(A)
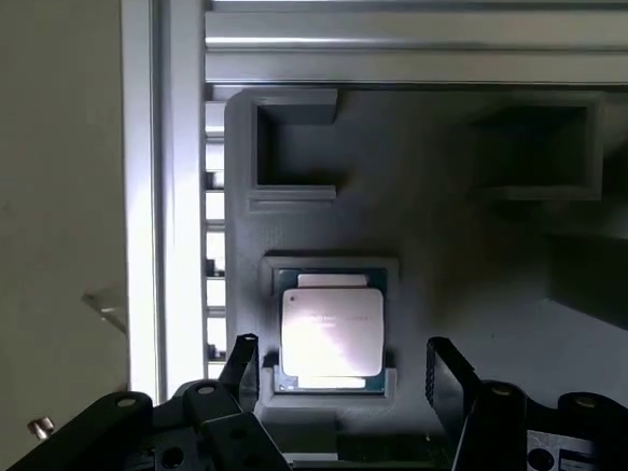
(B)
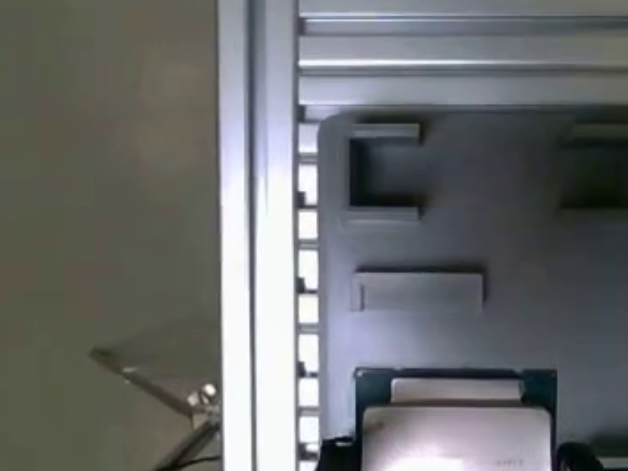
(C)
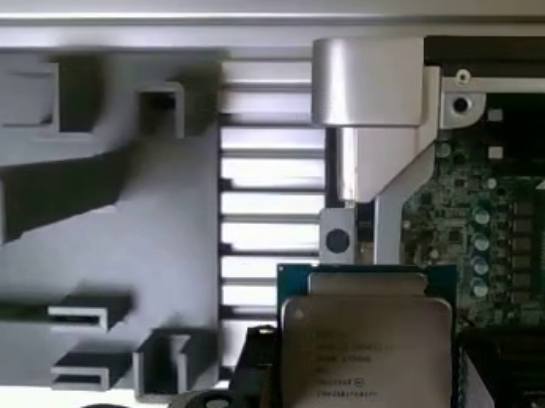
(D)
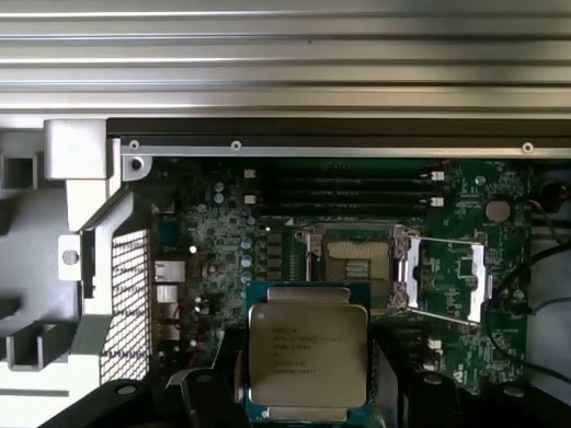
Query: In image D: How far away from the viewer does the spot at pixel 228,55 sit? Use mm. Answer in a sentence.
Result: The camera sees the spot at pixel 228,55 at a depth of 375 mm.
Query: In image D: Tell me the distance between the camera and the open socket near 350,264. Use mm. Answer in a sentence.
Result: The distance between the camera and the open socket near 350,264 comes out to 359 mm.
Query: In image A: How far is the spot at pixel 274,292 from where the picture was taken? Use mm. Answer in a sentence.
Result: The estimated depth of the spot at pixel 274,292 from the camera is 181 mm.
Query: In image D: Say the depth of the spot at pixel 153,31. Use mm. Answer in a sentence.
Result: Measured from the camera, the spot at pixel 153,31 is 373 mm away.
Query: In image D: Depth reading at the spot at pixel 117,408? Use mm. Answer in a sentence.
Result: The spot at pixel 117,408 has a depth from the camera of 89 mm.
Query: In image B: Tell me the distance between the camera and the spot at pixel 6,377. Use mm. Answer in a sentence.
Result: The spot at pixel 6,377 is at a depth of 1320 mm.
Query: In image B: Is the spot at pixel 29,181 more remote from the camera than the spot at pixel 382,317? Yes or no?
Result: Yes.
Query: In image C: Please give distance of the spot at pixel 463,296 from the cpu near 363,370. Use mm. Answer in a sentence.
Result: Going straight from the spot at pixel 463,296 to the cpu near 363,370 covers 237 mm.
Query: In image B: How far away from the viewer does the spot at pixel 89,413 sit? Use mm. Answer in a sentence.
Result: From the lens, the spot at pixel 89,413 is about 1291 mm away.
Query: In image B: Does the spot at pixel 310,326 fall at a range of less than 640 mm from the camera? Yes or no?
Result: Yes.
